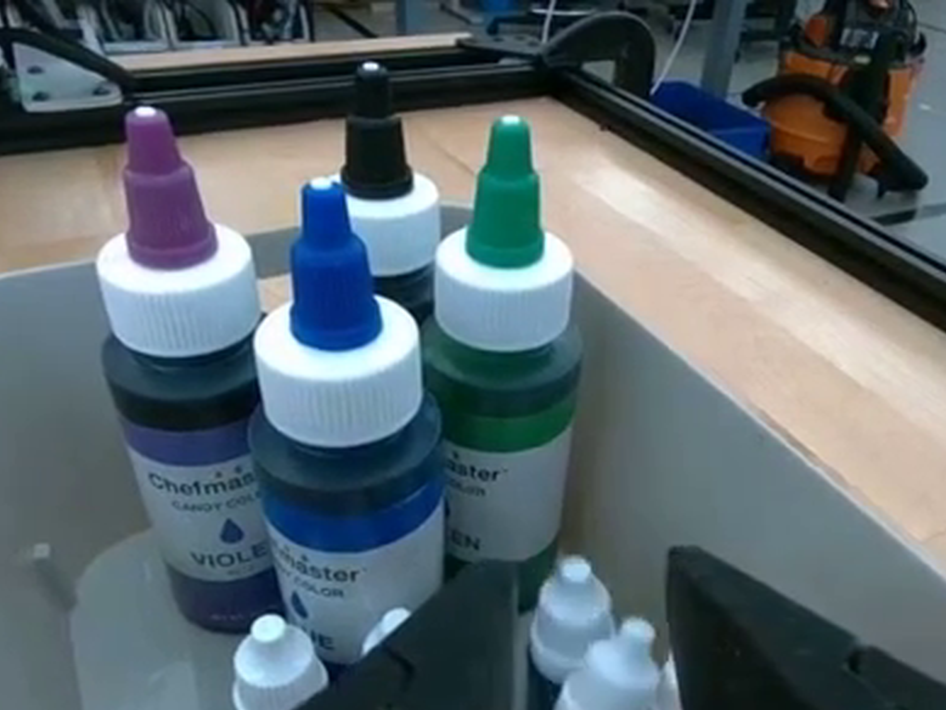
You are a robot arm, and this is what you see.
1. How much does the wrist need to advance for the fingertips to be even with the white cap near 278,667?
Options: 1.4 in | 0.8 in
0.8 in
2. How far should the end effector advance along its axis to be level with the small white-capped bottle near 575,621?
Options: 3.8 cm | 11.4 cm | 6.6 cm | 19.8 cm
3.8 cm
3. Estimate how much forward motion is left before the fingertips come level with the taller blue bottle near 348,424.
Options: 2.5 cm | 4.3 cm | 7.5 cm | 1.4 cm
2.5 cm
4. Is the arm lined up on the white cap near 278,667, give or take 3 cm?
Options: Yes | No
No
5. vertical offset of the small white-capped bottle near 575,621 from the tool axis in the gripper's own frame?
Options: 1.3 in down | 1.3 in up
1.3 in down
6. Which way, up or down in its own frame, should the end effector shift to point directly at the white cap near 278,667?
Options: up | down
down
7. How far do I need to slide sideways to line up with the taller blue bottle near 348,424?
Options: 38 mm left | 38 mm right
38 mm left
